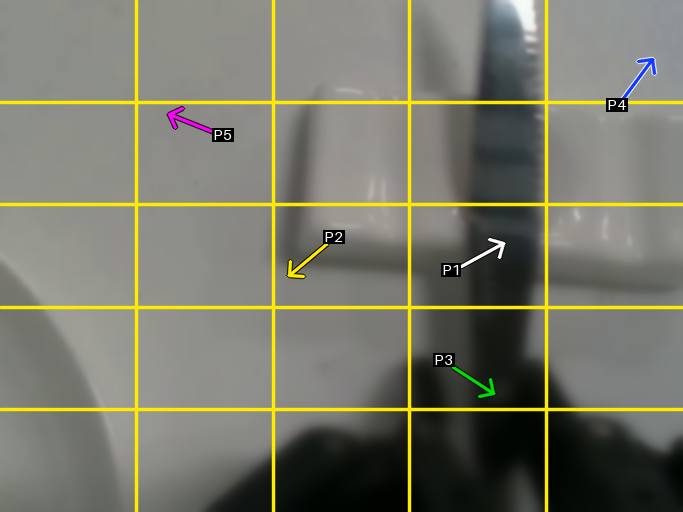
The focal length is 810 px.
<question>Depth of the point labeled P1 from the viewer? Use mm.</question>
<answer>177 mm</answer>
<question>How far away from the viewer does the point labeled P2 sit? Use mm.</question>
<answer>201 mm</answer>
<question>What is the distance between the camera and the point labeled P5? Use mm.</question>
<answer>206 mm</answer>
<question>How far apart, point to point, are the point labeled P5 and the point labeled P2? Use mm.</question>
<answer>51 mm</answer>
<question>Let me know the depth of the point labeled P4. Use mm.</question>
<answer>219 mm</answer>
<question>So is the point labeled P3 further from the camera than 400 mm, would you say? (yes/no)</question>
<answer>no</answer>
